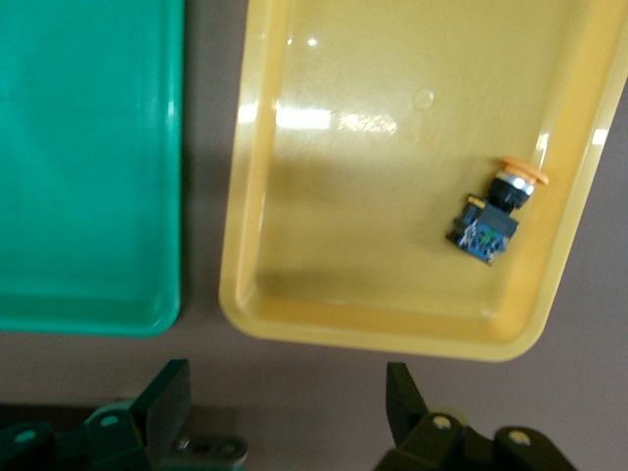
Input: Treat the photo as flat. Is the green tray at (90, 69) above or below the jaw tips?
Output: Above
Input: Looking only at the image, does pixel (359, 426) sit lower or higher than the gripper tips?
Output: Lower
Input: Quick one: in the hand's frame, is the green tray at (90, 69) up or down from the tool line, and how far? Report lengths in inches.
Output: 6.5 in up
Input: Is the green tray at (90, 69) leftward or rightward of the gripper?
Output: Left
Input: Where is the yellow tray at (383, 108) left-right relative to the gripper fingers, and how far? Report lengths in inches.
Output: 2.5 in to the right
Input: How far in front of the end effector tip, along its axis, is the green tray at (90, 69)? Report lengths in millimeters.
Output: 123 mm
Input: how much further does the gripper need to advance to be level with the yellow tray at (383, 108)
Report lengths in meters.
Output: 0.139 m
